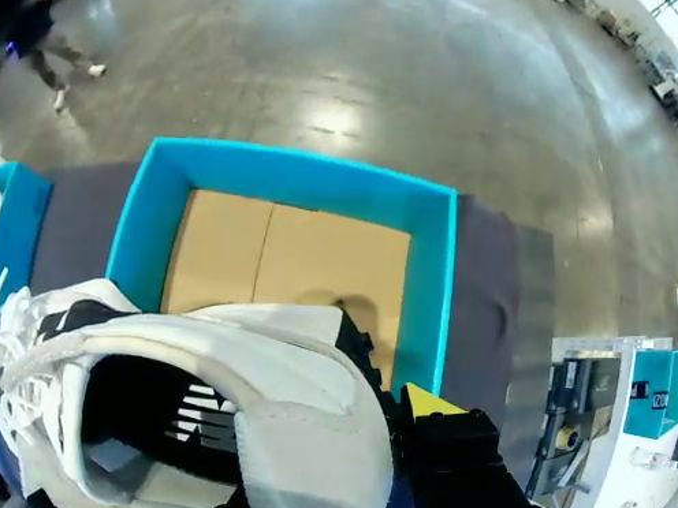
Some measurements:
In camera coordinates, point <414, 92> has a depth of 155 cm.
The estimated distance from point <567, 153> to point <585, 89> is 168 cm.
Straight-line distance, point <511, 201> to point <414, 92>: 90 cm.
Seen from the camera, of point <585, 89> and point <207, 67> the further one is point <585, 89>.
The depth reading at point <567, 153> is 167 cm.
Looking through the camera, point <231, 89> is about 139 cm away.
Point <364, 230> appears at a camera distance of 42 cm.
